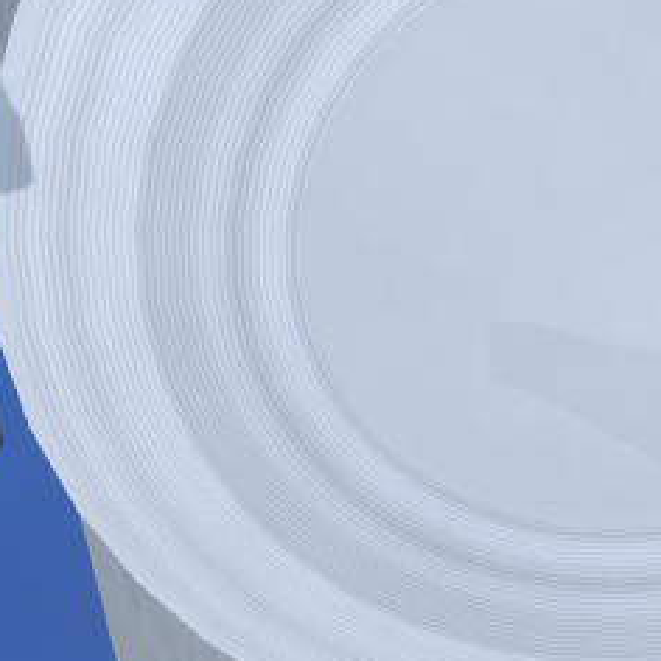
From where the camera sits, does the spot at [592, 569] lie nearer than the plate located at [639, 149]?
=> No.
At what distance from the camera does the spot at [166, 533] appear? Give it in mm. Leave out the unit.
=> 167
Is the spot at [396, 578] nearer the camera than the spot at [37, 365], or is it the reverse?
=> spot at [37, 365]
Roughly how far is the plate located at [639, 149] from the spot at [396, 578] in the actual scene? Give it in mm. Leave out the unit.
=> 87
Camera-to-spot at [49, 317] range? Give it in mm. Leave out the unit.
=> 147
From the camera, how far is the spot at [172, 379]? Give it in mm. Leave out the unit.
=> 157
